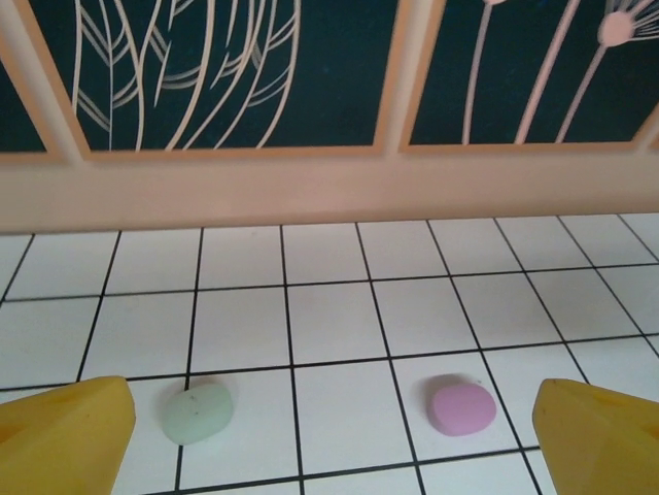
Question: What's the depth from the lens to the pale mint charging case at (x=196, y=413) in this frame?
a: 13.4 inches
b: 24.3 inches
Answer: a

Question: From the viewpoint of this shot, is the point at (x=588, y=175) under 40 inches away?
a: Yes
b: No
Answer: a

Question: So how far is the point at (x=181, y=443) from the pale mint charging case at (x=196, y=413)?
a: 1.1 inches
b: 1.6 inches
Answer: a

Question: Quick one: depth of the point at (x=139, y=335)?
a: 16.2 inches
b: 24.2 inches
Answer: a

